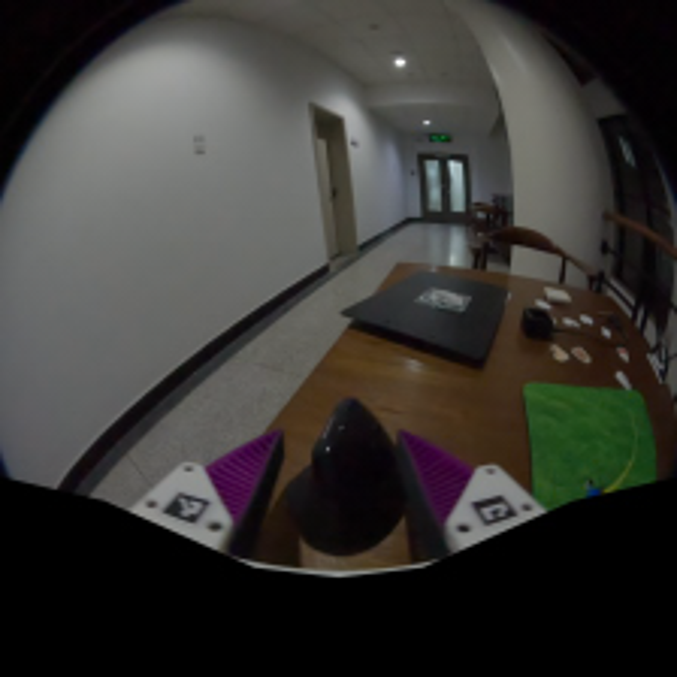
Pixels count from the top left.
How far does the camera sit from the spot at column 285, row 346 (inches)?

74.0 inches

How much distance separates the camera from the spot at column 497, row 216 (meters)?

3.295 meters

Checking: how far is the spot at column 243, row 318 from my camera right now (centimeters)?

200.7 centimeters

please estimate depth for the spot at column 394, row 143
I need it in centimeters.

443.2 centimeters

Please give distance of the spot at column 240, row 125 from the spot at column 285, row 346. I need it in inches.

68.1 inches

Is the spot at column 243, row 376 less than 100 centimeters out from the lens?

no

